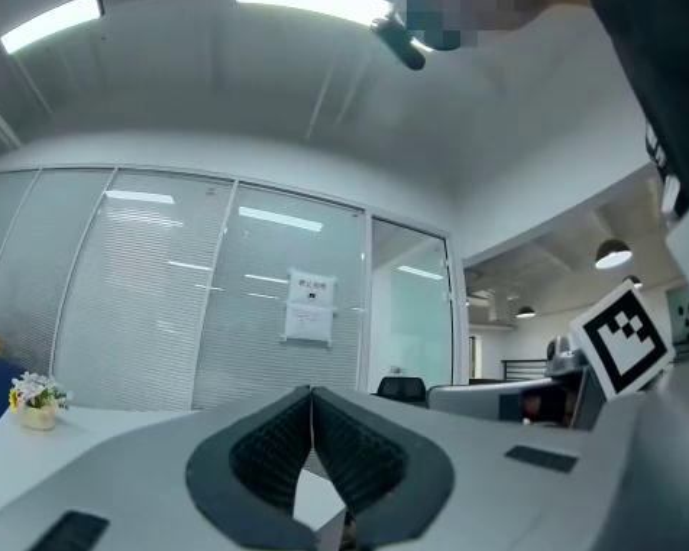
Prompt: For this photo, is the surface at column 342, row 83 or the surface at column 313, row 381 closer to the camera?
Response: the surface at column 313, row 381

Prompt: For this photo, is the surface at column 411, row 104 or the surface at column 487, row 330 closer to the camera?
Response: the surface at column 411, row 104

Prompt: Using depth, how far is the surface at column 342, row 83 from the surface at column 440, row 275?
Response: 2.28 m

